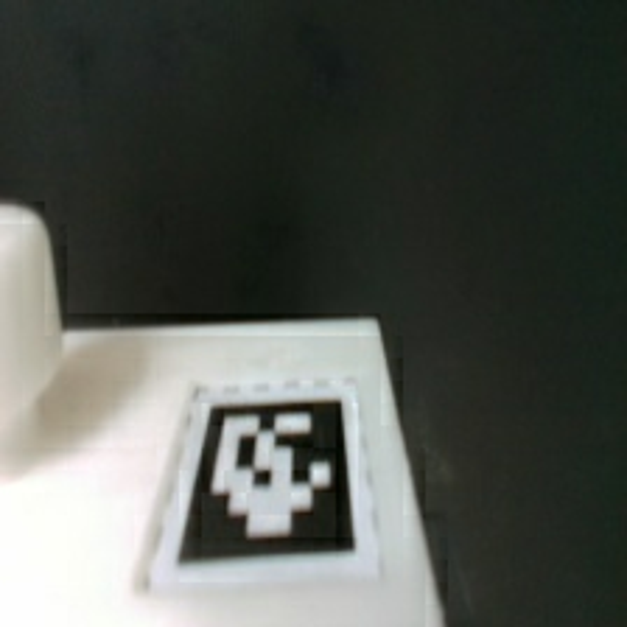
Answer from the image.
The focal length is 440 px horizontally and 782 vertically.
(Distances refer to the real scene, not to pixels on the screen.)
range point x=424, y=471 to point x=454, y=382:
0.8 inches
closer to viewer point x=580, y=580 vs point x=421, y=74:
point x=421, y=74
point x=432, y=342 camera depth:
5.5 inches
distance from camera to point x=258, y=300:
5.3 inches
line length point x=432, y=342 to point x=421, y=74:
1.8 inches
